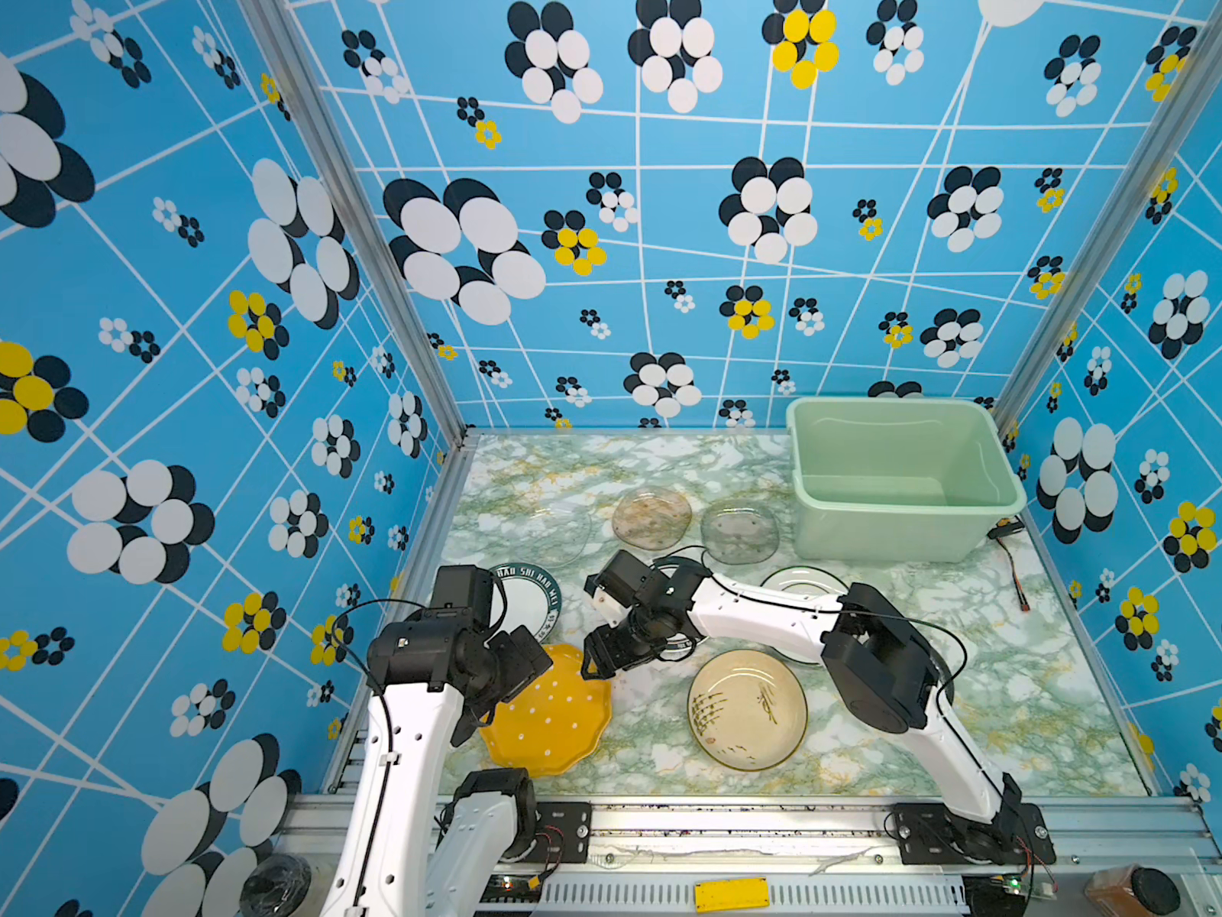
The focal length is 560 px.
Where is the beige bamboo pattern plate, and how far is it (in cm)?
(748, 709), 85.5 cm
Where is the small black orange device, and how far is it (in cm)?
(1004, 527), 105.4 cm
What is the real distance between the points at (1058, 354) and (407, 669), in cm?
116.8
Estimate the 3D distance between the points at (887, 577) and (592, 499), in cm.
57.6
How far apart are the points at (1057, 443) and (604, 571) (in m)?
0.91
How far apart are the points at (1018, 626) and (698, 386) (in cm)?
73.5
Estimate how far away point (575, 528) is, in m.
1.07
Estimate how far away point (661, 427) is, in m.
1.27
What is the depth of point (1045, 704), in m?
0.86
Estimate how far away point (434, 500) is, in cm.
117.7
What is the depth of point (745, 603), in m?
0.62
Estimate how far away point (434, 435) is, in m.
1.20
